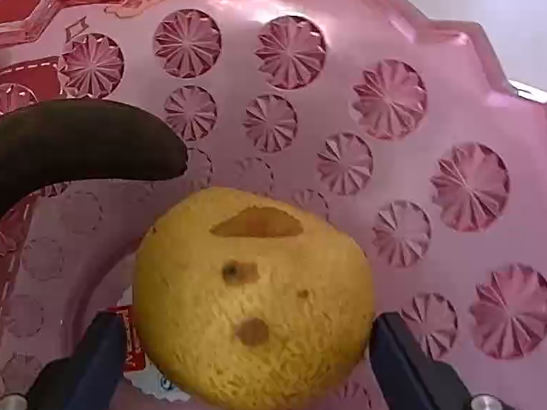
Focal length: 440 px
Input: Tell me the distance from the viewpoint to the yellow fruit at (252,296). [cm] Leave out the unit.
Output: 9
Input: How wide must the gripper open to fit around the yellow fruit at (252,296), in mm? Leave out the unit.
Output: 62
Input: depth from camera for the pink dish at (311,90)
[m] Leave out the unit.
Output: 0.16
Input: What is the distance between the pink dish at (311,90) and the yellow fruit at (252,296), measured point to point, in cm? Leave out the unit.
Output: 10
